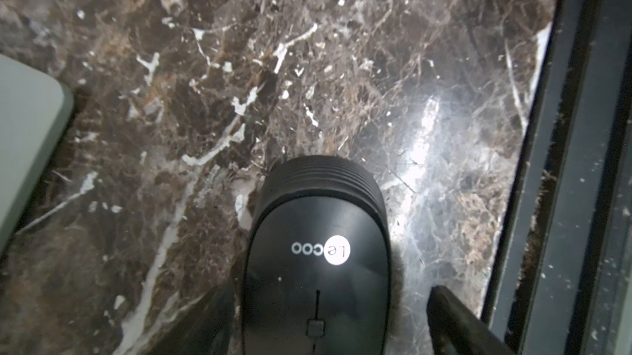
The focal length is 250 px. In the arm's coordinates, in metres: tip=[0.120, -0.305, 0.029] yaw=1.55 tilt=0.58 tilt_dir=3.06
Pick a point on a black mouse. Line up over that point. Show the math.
Black mouse: pixel (318, 264)
Where the gripper would land: (329, 299)
Offset right in the image ≈ -0.004 m
Offset up in the image ≈ 0.014 m
Image right, in the arm's axes = (cos(yaw), sin(yaw)) = (cos(1.55), sin(1.55)) = (0.021, 1.000)
Image up, in the arm's axes = (-sin(yaw), cos(yaw)) = (-1.000, 0.021)
Move = offset right × image right + offset up × image up = -0.004 × (0.021, 1.000) + 0.014 × (-1.000, 0.021) = (-0.014, -0.004) m
Target = tip + move = (0.120, -0.305) + (-0.014, -0.004) = (0.106, -0.309) m
Distance to move = √((-0.014)² + (-0.004)²) = 0.015 m
Lined up already (within 0.02 m)? 0.015 < 0.02, so yes
